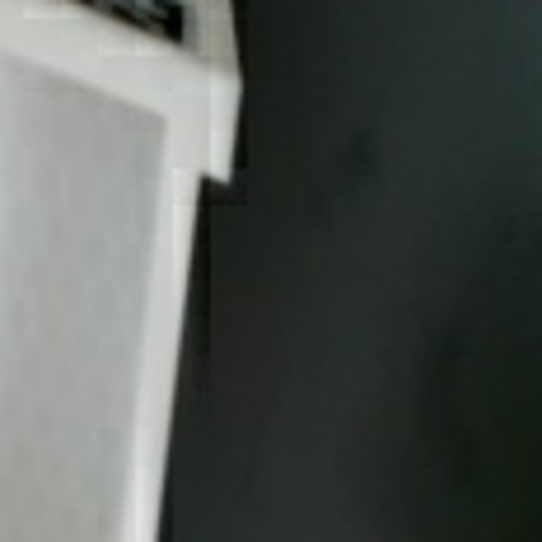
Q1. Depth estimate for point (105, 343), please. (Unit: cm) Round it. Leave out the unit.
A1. 14

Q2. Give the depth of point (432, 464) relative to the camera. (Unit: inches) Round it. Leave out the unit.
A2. 6

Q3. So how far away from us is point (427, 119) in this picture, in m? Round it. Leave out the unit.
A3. 0.14

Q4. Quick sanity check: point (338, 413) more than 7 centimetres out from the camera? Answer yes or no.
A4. yes

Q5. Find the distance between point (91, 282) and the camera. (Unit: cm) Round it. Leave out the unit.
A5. 14

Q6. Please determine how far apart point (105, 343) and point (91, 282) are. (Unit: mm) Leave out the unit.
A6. 8

